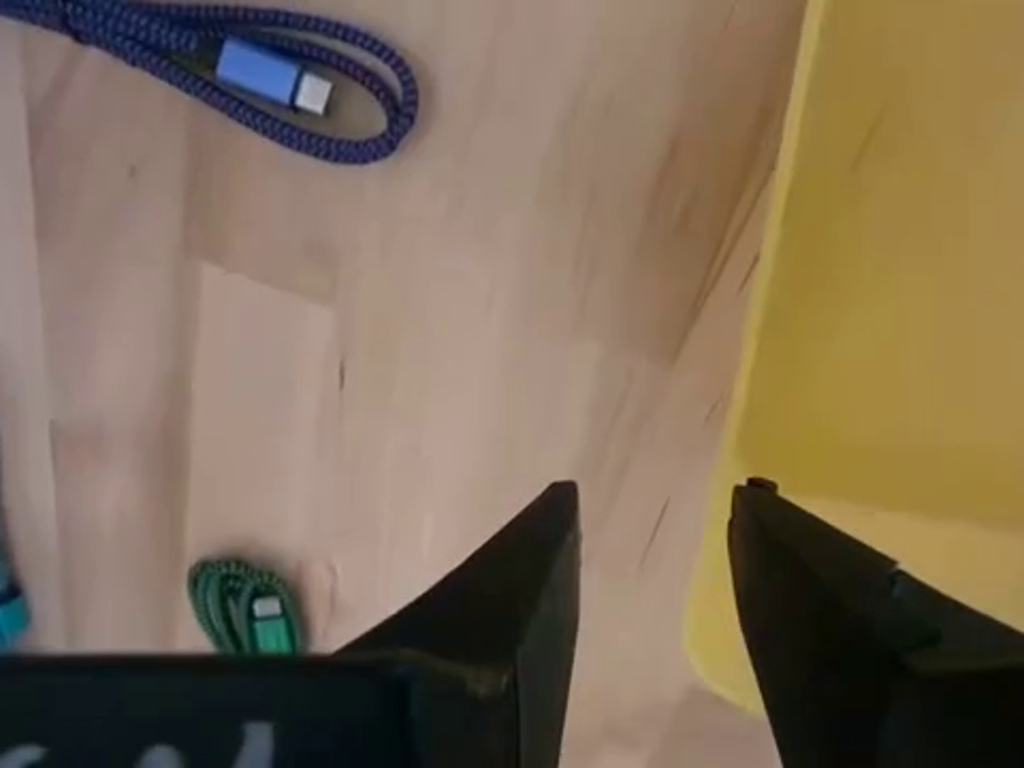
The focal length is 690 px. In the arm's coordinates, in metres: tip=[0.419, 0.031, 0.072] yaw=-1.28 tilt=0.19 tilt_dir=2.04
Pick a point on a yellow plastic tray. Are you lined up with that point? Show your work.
Yellow plastic tray: pixel (1012, 393)
Spot straight below the gripper: (693, 356)
Gap right in the picture: about 0.076 m
Gap up in the picture: about -0.004 m
Picture right, in the arm's axes = (cos(yaw), sin(yaw)) = (cos(-1.28), sin(-1.28)) = (0.287, -0.958)
Picture up, in the arm's axes = (-sin(yaw), cos(yaw)) = (0.958, 0.287)
Move = gap right * picture right + gap up * picture up = 0.076 * (0.287, -0.958) + (-0.004) * (0.958, 0.287) = (0.018, -0.074) m
Goal = tip + move = (0.419, 0.031) + (0.018, -0.074) = (0.437, -0.043) m
Length of the move = sqrt(0.018^2 + (-0.074)^2) = 0.076 m
Lined up (within 0.02 m)? 0.076 >= 0.02, so no
